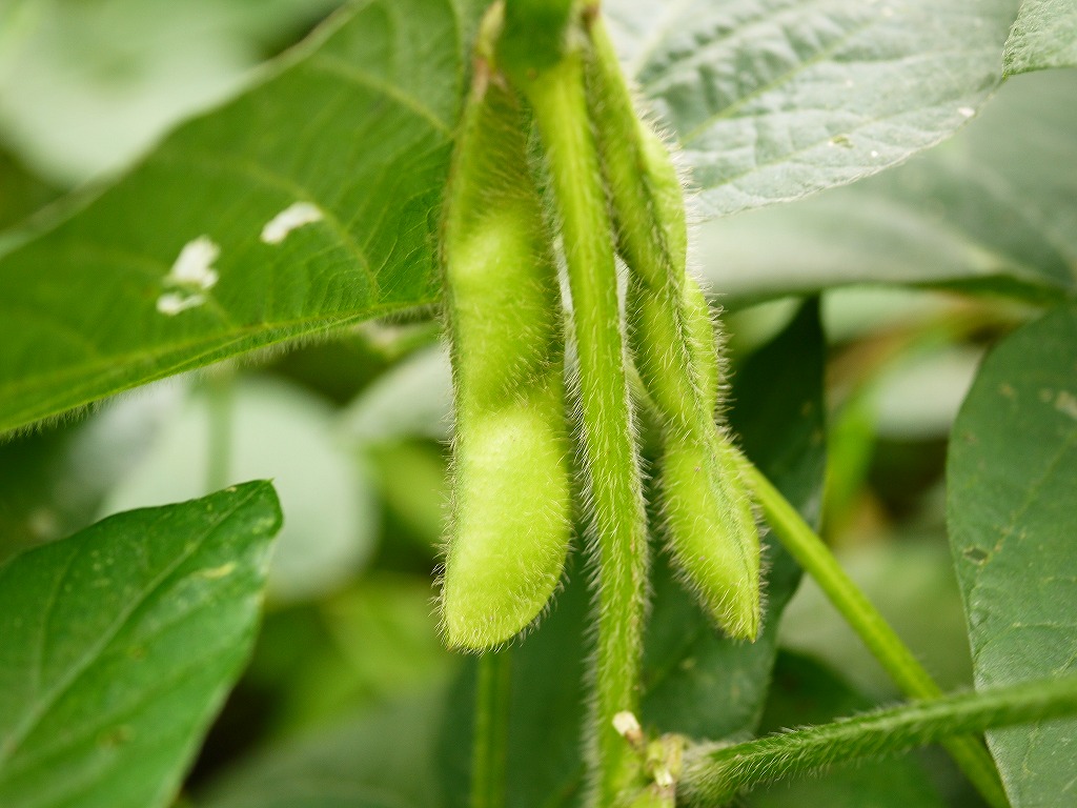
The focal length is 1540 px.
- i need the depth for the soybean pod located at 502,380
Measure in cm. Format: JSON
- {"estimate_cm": 12.8}
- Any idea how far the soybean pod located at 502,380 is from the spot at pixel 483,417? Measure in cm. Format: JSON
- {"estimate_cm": 0.3}
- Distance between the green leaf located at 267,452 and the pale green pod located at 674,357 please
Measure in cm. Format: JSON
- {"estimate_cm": 15.5}
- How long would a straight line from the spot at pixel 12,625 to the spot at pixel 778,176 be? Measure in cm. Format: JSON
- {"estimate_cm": 7.8}
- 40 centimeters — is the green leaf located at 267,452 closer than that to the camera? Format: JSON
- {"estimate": true}
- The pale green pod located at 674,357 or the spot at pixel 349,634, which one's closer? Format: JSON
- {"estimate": "pale green pod located at 674,357"}
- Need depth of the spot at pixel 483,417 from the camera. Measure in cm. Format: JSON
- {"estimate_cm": 12.7}
